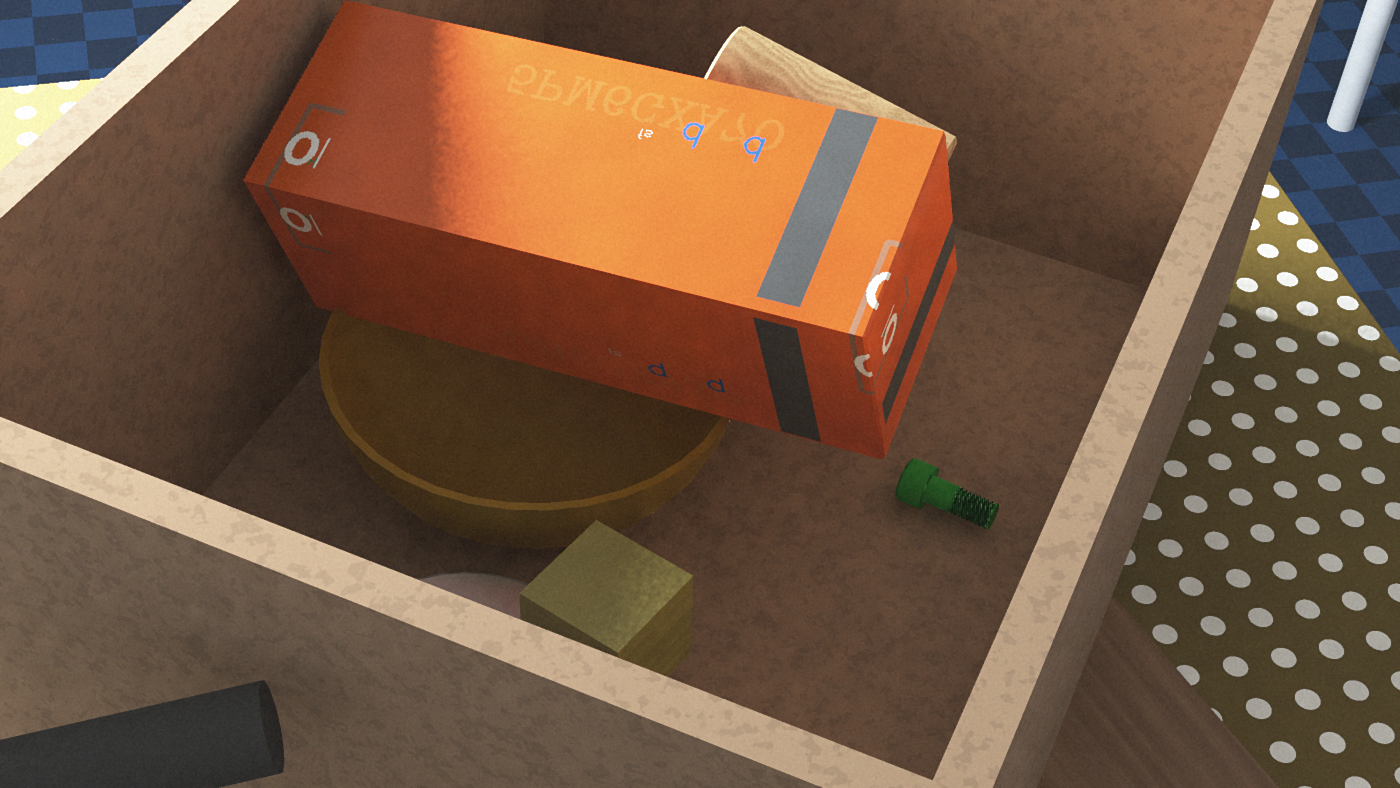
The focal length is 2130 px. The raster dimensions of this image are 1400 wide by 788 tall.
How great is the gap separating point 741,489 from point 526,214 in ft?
0.494

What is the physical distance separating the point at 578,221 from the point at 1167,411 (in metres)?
0.185

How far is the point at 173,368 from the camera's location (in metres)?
0.662

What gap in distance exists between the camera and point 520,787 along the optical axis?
487 mm

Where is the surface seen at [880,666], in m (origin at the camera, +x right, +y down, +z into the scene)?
(0.057, 0.087, 0.676)

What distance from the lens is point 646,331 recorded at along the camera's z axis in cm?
63.1

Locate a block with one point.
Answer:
(615, 600)

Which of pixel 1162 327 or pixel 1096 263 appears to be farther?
pixel 1096 263

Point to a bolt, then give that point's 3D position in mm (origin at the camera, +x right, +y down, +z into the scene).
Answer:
(942, 494), at (82, 34, 716)

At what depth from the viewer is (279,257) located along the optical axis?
2.313 feet

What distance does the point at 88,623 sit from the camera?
520 millimetres

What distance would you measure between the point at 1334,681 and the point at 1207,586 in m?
0.052

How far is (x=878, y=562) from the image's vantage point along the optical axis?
70.8cm

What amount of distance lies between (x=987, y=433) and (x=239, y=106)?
0.284m

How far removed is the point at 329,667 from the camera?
488mm

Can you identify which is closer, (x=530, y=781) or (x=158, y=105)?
(x=530, y=781)

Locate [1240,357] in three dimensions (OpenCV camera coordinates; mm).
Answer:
(203, -14, 799)

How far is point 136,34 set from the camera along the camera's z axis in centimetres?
217.9

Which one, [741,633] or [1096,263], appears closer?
[741,633]
